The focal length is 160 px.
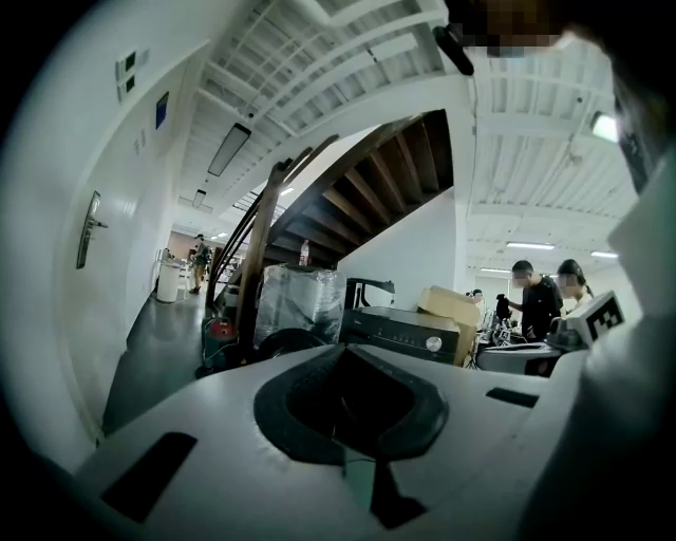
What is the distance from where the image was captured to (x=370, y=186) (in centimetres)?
160.4

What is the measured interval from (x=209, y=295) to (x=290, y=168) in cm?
296.6

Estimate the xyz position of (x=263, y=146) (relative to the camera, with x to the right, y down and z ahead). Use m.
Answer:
(-1.046, -1.618, 1.677)

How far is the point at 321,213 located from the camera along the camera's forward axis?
5.517 ft

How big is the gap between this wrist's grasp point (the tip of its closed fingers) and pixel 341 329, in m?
0.80

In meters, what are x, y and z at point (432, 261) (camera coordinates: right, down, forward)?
(1.148, -0.087, 1.879)

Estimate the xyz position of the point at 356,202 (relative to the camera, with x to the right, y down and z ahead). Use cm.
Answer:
(15.6, -74.5, 171.5)

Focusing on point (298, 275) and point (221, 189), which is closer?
point (298, 275)

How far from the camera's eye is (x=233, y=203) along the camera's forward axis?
3108mm

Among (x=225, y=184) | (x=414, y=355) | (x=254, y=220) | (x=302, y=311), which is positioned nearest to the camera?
(x=414, y=355)

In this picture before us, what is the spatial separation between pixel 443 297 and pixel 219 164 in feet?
9.89

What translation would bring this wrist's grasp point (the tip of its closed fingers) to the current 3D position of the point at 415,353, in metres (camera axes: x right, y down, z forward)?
(0.305, 0.313, 0.493)

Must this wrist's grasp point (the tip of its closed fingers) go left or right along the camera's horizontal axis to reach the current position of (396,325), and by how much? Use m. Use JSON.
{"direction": "right", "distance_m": 0.238}

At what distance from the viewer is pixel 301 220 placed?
1699 millimetres

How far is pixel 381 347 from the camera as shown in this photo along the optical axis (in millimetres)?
688

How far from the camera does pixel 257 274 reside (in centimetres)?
160.9

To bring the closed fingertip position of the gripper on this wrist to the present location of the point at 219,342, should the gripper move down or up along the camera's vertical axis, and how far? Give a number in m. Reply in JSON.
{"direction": "down", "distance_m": 0.572}

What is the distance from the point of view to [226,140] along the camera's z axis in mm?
1169

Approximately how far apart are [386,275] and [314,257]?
40.87 inches

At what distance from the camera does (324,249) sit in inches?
92.95

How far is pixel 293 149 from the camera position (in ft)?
4.90

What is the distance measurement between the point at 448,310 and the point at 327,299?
1019mm

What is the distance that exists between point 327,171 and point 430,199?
4.701 ft

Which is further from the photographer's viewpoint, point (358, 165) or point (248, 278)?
point (248, 278)

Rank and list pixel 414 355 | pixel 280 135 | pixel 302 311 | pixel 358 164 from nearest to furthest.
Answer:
pixel 414 355, pixel 302 311, pixel 358 164, pixel 280 135

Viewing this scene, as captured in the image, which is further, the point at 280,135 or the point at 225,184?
the point at 225,184

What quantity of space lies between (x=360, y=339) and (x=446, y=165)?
2079 mm
